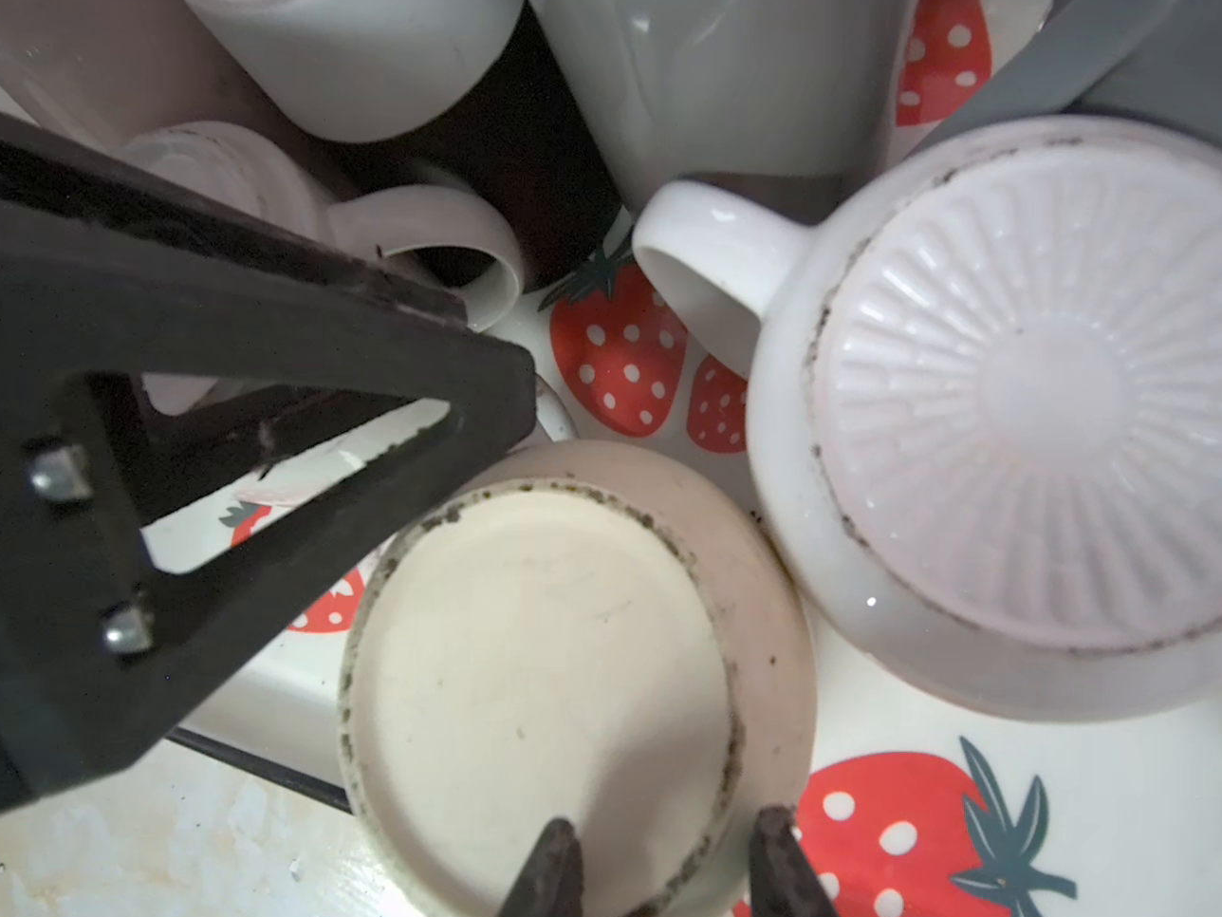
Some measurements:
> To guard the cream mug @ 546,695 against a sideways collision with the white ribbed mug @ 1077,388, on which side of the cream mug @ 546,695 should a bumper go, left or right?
Right
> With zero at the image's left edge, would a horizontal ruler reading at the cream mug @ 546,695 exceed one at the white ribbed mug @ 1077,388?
No
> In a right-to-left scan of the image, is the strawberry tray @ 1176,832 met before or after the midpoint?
Before
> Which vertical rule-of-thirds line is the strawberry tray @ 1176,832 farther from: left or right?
Left
